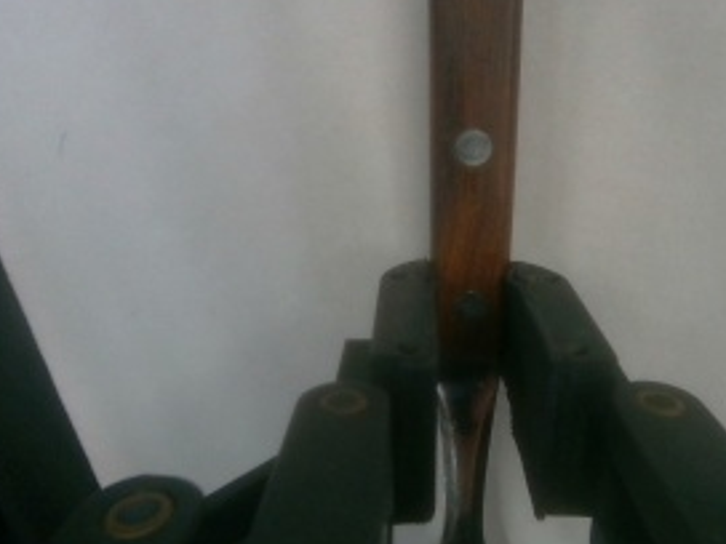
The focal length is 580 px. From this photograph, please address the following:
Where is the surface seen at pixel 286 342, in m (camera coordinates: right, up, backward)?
(-0.016, -0.015, -0.125)

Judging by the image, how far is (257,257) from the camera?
124 millimetres

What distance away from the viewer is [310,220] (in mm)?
122

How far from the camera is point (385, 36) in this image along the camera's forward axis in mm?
118

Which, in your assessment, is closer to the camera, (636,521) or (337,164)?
(636,521)

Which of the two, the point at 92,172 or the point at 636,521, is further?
the point at 92,172

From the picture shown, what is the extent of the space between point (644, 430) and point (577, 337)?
0.59 inches

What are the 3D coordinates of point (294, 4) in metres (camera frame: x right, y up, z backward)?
(-0.014, 0.055, -0.120)

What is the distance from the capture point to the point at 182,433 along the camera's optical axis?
0.13 m

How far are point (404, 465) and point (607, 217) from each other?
6.9cm

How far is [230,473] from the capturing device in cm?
12.8

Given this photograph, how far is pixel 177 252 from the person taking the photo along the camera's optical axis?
0.13 metres

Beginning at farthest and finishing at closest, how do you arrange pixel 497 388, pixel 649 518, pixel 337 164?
pixel 337 164 → pixel 497 388 → pixel 649 518

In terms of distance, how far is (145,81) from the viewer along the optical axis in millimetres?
126

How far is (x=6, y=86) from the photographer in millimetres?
131

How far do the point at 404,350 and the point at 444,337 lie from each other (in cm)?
1.7

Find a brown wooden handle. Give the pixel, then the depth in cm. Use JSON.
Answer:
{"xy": [471, 110], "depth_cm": 7.9}

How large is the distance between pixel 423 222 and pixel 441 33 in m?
0.05
